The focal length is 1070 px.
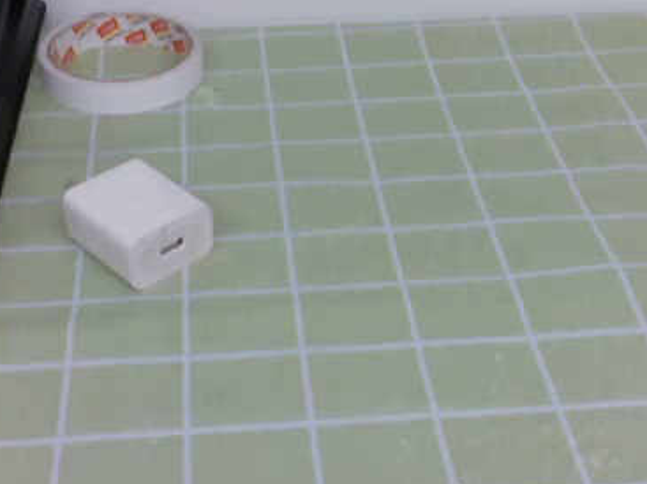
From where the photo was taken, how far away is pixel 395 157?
57.9 cm

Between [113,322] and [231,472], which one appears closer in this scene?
[231,472]

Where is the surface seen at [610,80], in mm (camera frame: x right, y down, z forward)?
(172, -97, 654)

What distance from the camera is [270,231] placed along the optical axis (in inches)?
20.62

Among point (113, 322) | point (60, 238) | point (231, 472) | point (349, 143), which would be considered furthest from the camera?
point (349, 143)

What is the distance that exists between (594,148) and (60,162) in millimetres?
288

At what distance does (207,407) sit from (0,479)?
84 mm

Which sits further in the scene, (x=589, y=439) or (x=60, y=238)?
(x=60, y=238)

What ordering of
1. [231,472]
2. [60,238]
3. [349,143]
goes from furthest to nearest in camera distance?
[349,143] → [60,238] → [231,472]

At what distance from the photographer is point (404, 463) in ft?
1.342

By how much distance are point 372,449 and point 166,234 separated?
142 millimetres

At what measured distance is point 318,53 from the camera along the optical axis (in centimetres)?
67.0

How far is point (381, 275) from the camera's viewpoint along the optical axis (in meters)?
0.499

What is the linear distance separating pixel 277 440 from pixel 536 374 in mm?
115

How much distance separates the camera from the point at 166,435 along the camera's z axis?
41.7cm

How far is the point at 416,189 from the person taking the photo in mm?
557

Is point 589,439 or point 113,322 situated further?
point 113,322

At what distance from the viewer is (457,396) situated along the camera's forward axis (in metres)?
0.439

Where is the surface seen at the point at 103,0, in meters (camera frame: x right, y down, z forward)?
(-0.143, -0.156, 0.699)

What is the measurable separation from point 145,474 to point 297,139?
244 millimetres

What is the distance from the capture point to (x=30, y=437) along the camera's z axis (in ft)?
1.361

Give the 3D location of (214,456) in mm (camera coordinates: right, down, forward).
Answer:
(-42, 83, 409)

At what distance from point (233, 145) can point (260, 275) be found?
114 millimetres
